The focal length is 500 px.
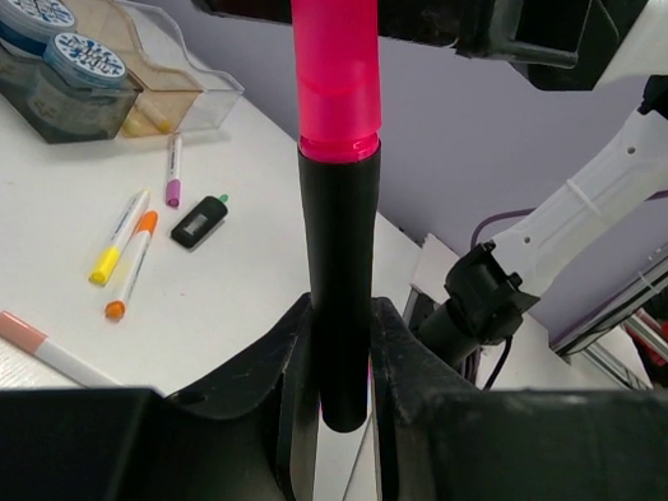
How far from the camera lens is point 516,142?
2.403 feet

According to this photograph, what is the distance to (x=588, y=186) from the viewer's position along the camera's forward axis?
1.448 feet

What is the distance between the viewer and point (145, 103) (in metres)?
0.51

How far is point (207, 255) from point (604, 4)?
1.211ft

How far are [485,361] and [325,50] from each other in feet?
2.05

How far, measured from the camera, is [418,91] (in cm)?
74.6

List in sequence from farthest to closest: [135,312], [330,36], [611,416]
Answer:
[135,312] → [330,36] → [611,416]

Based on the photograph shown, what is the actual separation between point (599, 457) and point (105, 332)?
0.37 metres

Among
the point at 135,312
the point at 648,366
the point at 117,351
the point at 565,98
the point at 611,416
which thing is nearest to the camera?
the point at 611,416

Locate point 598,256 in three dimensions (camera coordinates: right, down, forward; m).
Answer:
(0.421, 0.010, 0.765)

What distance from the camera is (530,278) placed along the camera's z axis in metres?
0.47

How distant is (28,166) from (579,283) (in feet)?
2.49

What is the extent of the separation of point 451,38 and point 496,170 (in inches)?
28.33

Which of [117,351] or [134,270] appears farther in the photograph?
[134,270]

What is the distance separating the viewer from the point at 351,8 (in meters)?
0.08

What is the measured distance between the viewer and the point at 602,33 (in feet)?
0.77

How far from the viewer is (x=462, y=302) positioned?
51.8cm

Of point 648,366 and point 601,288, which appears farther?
point 648,366

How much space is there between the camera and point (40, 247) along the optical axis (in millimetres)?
373

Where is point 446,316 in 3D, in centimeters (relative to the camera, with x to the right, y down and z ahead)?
(12.4, 7.2, 53.9)

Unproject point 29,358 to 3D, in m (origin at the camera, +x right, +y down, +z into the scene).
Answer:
(-0.185, 0.066, 0.313)

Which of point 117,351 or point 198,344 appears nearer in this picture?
point 117,351

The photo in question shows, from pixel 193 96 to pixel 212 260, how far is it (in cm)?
19.7
